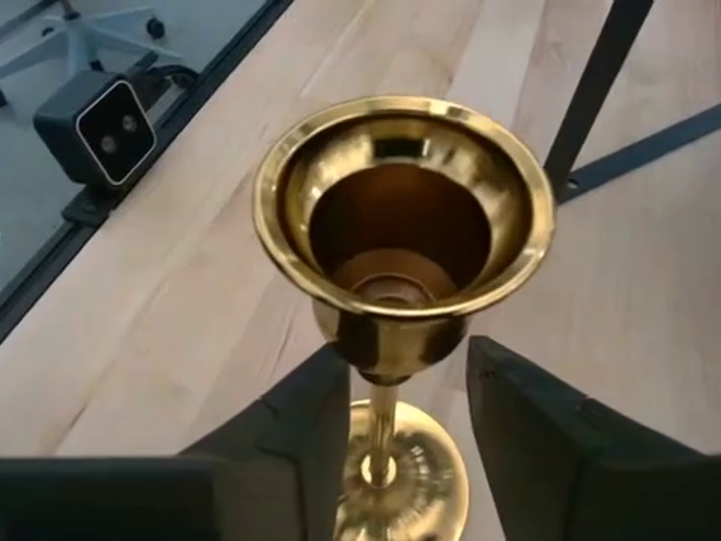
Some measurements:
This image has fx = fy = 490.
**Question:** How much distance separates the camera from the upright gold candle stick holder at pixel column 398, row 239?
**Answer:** 7.5 centimeters

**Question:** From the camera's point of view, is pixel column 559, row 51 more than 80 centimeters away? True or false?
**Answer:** False

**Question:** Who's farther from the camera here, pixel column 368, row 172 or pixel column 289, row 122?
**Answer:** Pixel column 289, row 122

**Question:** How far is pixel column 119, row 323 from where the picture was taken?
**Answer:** 23.2 centimeters

